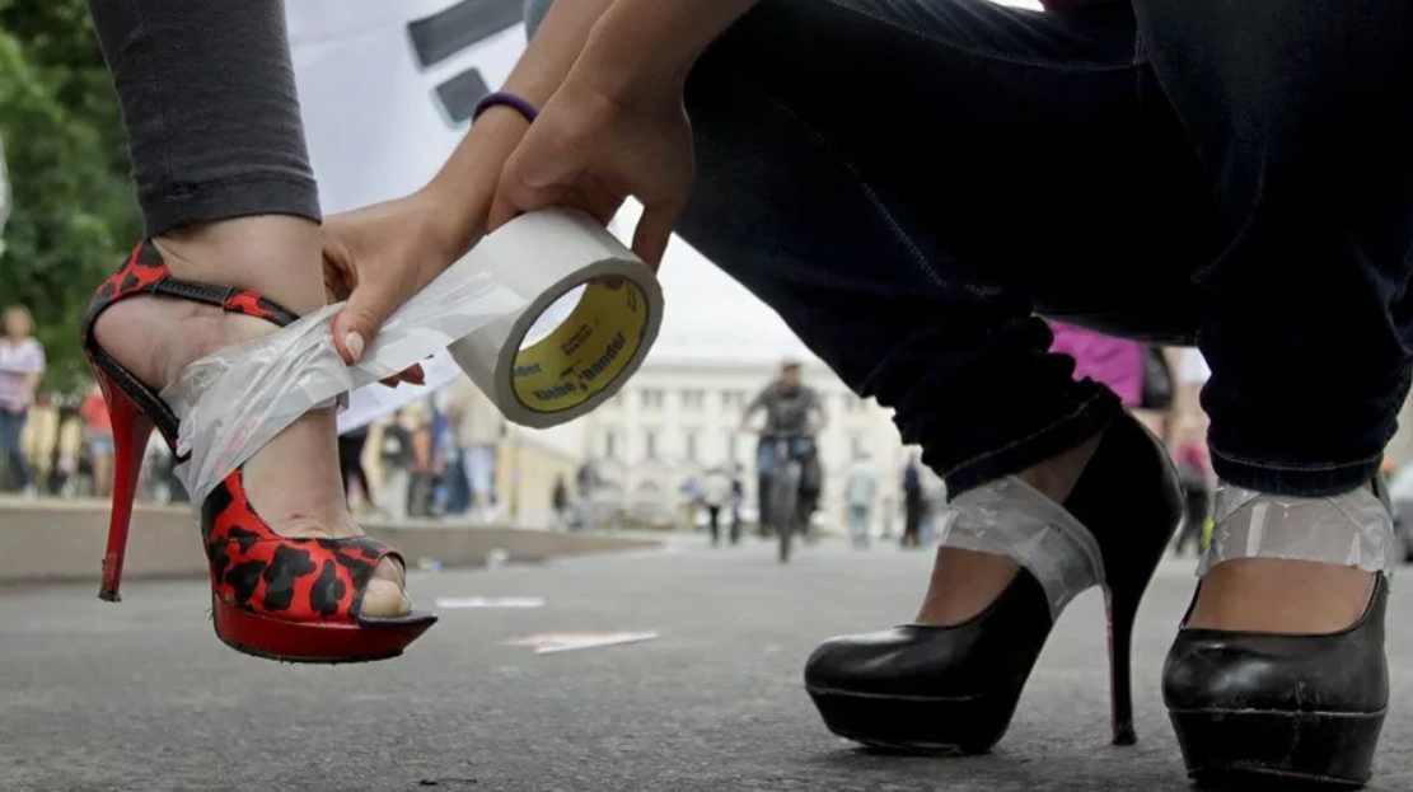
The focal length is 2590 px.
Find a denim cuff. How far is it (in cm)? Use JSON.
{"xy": [230, 201], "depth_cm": 130.5}
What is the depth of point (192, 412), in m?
1.291
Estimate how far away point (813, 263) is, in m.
1.508
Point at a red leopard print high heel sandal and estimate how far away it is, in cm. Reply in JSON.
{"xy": [232, 529], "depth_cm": 125.7}
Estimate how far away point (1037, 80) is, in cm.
147.6
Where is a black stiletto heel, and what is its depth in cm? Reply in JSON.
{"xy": [1013, 628], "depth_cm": 143.6}
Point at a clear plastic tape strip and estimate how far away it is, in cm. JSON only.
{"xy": [310, 373], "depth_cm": 126.7}
